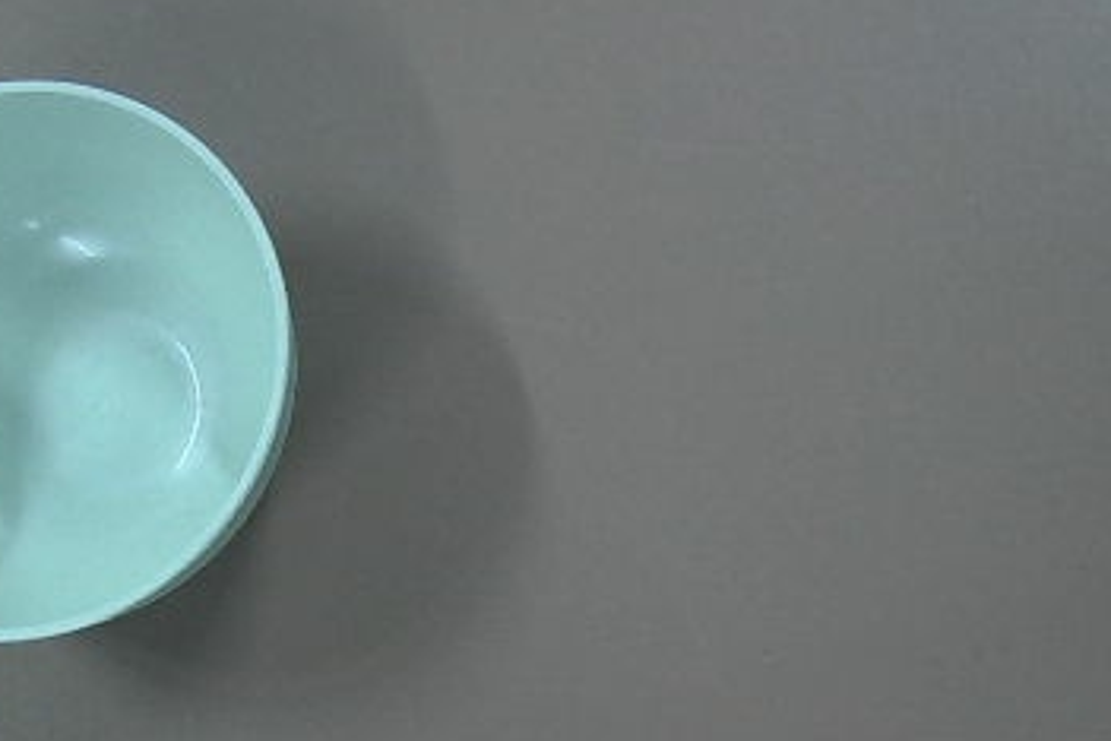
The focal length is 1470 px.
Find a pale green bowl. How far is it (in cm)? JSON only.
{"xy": [14, 381], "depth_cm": 39.3}
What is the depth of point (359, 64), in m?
0.408
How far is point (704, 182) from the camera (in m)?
0.395
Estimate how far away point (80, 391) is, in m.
0.393
